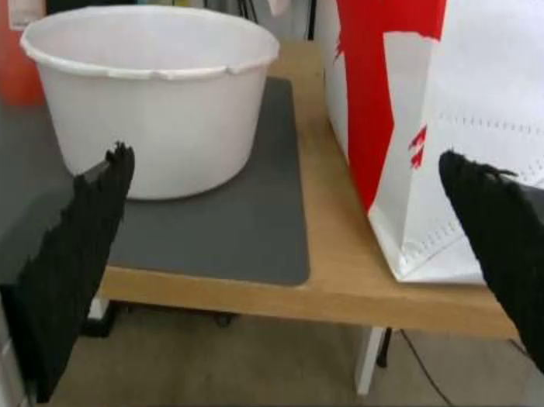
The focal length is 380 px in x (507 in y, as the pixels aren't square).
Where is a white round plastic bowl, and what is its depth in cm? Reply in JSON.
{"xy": [164, 81], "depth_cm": 27.2}
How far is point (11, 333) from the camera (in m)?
0.072
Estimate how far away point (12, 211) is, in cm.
31.2
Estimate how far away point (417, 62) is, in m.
0.239
